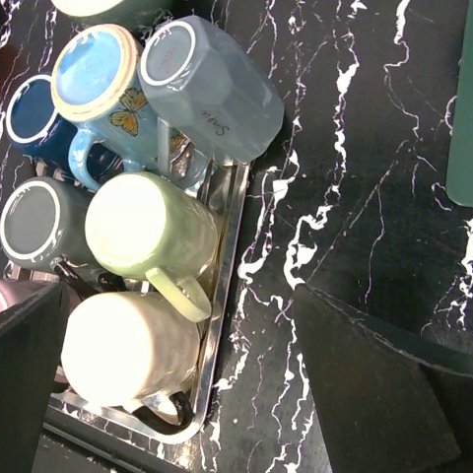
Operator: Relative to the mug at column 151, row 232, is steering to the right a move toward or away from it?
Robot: Away from.
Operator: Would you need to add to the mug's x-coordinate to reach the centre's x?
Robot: Yes.
